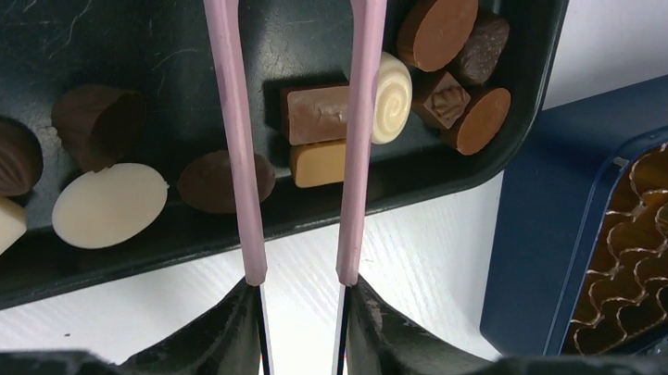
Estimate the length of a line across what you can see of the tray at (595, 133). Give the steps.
Physical size: about 19.1 cm
Edge pixels: (486, 337), (642, 82)
Size in pixels = sqrt((642 - 486)^2 + (337 - 82)^2) = 299 px
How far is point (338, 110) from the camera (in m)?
0.16
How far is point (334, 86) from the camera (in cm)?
15.5
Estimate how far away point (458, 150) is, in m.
0.19
